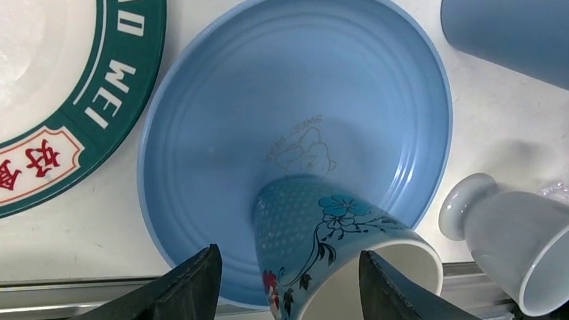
The axial distance from the jaws to the blue tumbler is 103 millimetres.
The axial distance from the jaws to the mug located at (313, 227) is 29 millimetres.
Taken left-right from the claw, the mug located at (313, 227) is located 10 millimetres to the right.
In this image, the blue tumbler sits on the gripper's right.
